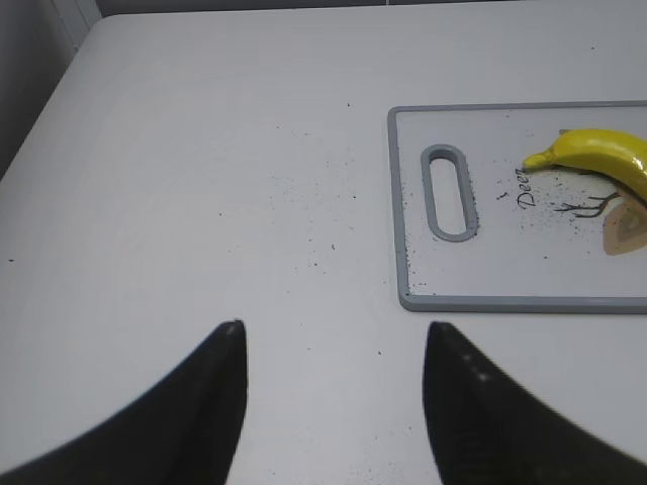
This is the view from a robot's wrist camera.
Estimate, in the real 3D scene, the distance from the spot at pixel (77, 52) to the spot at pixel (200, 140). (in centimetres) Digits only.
31
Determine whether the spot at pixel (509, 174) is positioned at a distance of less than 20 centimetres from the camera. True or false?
false
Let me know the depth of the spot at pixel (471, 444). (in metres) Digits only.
0.09
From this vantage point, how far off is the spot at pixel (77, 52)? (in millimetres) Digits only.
667
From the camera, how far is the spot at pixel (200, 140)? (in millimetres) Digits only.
496
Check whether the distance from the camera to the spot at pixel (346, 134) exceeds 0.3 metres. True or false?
true
